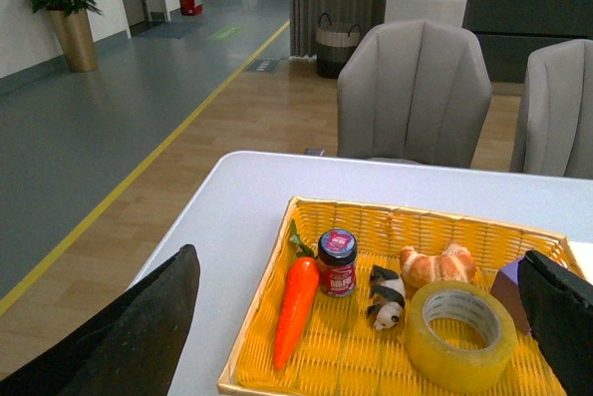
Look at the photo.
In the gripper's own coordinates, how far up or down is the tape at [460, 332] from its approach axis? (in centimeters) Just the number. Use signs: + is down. 32.2
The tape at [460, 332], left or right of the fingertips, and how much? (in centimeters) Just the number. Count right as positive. 16.0
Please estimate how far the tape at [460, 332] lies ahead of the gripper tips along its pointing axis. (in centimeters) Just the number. 23.5
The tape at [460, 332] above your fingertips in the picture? no
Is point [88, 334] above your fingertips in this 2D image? no
